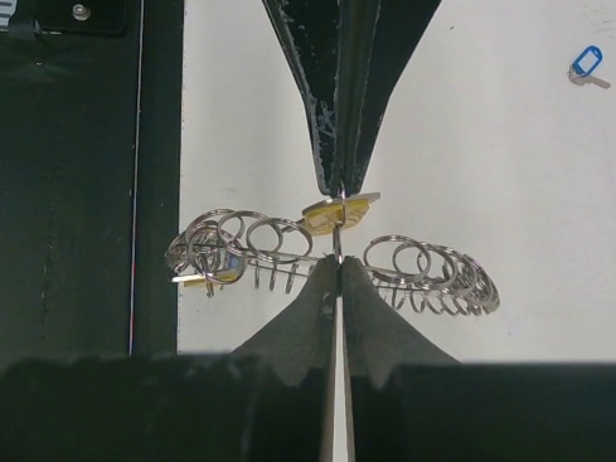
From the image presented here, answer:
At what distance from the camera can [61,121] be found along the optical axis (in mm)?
417

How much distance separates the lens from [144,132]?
1.423 feet

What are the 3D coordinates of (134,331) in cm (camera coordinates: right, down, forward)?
(-13.8, 8.0, 40.7)

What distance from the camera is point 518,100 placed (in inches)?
19.74

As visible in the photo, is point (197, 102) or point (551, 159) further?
point (551, 159)

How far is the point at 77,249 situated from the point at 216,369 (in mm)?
410

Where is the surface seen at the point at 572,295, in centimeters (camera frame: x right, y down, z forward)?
(26.6, 6.5, 47.6)

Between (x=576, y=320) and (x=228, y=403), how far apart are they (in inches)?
20.59

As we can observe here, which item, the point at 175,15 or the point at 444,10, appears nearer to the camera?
the point at 175,15

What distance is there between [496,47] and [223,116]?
302 millimetres

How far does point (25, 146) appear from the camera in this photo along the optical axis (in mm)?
409

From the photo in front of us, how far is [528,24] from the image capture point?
1.708 ft

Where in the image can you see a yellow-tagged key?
(340, 207)

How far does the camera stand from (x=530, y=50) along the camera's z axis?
515 millimetres

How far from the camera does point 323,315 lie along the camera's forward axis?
0.098 metres

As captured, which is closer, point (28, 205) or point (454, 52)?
point (28, 205)

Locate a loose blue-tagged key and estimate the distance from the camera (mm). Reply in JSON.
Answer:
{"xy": [588, 66], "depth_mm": 519}

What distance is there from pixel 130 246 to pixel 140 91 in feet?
0.451

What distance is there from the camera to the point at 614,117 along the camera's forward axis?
52.0 centimetres
